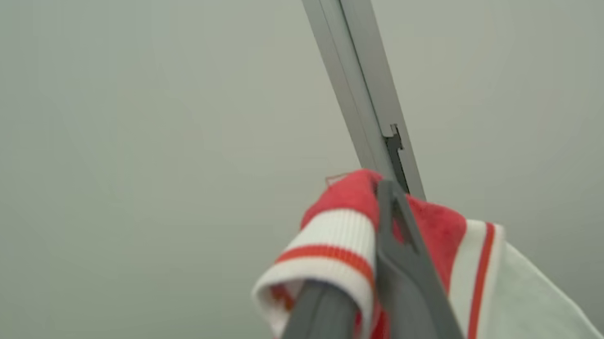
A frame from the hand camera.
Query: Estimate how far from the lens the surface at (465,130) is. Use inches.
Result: 17.6
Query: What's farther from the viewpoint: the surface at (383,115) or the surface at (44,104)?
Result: surface at (44,104)
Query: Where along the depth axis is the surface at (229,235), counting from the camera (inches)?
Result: 24.8
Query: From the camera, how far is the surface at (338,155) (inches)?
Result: 20.3
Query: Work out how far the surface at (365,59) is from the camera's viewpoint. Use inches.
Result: 17.6
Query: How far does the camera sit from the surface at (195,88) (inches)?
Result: 20.9
